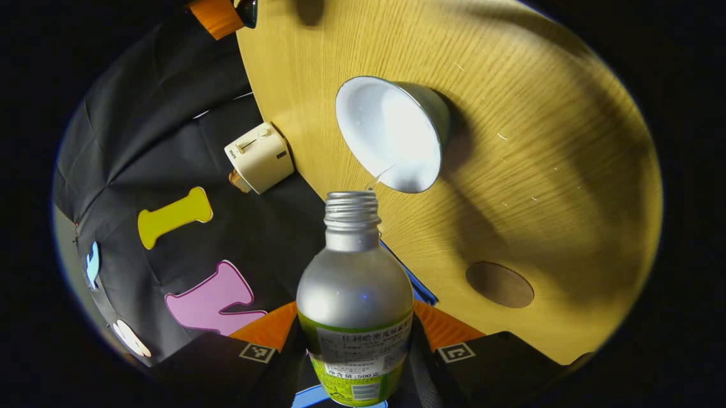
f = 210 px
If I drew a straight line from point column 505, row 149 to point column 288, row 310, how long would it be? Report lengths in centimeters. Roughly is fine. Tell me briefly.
roughly 18 centimetres
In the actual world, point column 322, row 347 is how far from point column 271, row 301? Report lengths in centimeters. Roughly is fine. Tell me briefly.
roughly 46 centimetres
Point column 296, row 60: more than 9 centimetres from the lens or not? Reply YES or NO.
YES
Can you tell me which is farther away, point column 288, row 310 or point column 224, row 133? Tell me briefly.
The farther one is point column 224, row 133.
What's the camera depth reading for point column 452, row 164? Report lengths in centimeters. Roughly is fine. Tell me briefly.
Approximately 16 centimetres.
